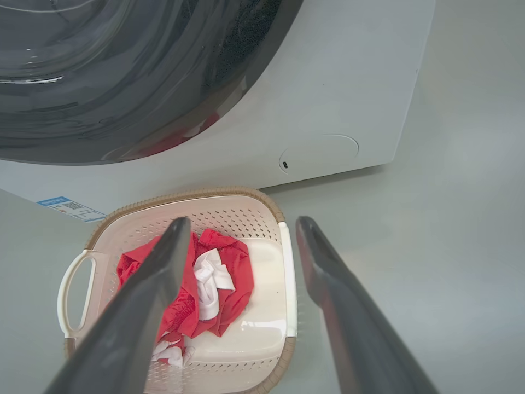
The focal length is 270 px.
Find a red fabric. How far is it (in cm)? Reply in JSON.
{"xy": [180, 316], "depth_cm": 34.1}
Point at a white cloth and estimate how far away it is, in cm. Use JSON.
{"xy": [212, 275], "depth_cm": 36.6}
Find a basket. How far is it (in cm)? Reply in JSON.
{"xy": [239, 361], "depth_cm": 37.3}
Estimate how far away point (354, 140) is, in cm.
35.0
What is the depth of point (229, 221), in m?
0.396
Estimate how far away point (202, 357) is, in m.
0.394
